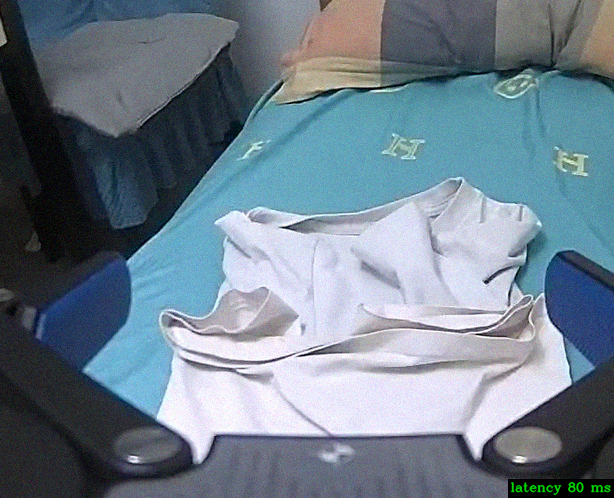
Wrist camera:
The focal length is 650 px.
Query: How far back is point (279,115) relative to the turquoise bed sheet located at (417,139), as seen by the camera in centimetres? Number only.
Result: 12.2
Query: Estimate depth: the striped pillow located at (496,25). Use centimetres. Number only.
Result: 81.3
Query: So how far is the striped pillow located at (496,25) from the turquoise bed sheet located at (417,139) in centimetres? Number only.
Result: 22.2
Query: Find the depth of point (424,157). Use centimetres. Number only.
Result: 71.4
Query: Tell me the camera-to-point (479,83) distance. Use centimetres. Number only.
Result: 83.3
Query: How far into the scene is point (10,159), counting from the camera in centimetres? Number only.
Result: 119.3
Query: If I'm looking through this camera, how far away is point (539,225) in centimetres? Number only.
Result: 54.6
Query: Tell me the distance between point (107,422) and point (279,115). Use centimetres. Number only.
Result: 82.5
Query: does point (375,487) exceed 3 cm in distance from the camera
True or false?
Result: true
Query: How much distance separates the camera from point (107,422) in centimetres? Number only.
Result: 6.7
